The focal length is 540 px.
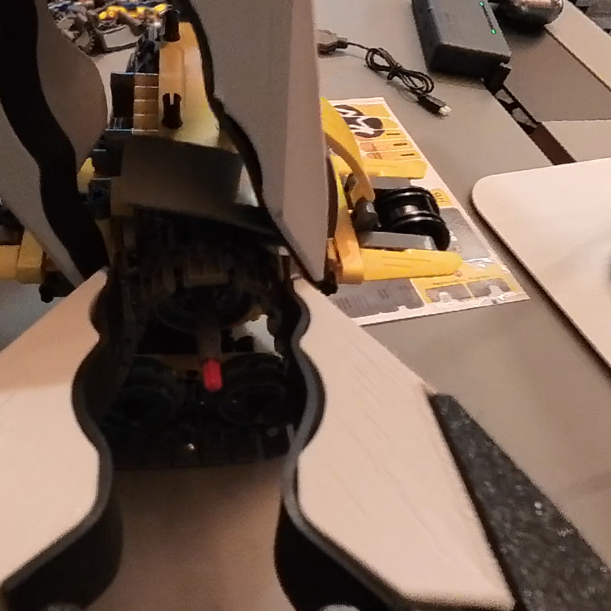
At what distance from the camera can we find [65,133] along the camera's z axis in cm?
13.4

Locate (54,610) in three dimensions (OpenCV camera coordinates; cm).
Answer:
(-2.8, 3.4, 5.4)

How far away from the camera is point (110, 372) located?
0.333 feet

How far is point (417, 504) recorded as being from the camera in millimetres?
76

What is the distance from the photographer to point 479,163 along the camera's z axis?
398 millimetres

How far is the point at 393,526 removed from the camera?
0.072 meters

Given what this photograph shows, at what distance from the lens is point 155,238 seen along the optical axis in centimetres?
14.2

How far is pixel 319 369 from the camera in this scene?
0.331 ft

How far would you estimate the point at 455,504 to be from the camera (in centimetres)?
7.7

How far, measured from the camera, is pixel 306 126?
11.8cm
